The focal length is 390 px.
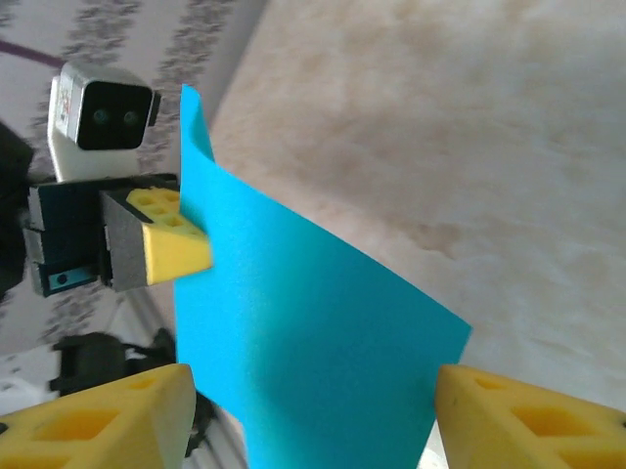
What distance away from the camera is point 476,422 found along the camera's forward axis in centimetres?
7.2

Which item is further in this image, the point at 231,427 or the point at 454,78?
the point at 231,427

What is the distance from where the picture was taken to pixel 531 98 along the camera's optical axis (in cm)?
29.3

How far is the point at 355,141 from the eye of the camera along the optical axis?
1.371 ft

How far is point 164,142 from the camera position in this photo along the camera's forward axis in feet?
2.327

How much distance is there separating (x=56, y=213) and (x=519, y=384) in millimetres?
226

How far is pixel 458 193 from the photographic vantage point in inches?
12.37

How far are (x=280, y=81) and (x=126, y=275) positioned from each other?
0.442m

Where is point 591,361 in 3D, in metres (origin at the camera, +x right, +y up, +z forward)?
(0.163, -0.072, 0.223)

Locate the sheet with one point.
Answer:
(303, 332)

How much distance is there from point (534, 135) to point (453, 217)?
83mm

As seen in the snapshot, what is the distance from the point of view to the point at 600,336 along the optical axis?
0.224 m

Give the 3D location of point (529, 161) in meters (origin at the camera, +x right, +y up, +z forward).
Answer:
(0.159, 0.057, 0.280)

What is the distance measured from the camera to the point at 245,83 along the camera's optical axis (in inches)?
25.49

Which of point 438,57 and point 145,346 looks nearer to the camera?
point 438,57

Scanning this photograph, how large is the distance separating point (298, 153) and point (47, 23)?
0.434 m

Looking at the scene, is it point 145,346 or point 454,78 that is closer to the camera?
point 454,78

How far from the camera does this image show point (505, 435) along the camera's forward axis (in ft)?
0.205
